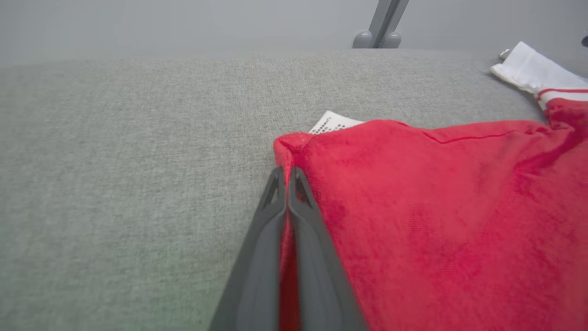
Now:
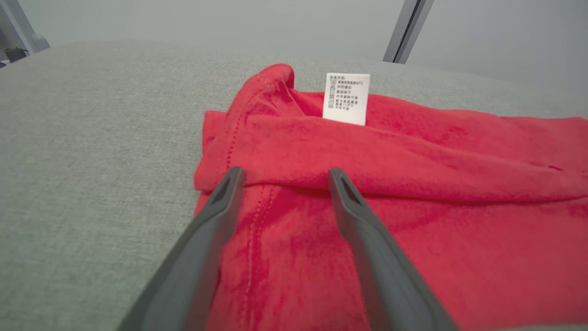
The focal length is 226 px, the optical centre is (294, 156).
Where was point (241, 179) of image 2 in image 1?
moved
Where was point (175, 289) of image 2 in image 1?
on the gripper
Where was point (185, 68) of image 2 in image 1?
[77, 170]
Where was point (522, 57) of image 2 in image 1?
[538, 14]
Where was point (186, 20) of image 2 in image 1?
out of view
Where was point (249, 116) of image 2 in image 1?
moved
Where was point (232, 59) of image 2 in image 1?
[173, 117]
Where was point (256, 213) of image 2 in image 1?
moved
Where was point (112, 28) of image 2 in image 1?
out of view
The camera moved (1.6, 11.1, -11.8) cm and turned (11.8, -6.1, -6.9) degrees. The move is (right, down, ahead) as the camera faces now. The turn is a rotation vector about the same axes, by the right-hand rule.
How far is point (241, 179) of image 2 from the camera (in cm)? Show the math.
Same point in image 1: it moved, so can't triangulate
Depth ≈ 9.6 cm
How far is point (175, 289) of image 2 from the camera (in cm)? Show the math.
Same point in image 1: it moves with the camera, so can't triangulate
Depth ≈ 5.5 cm
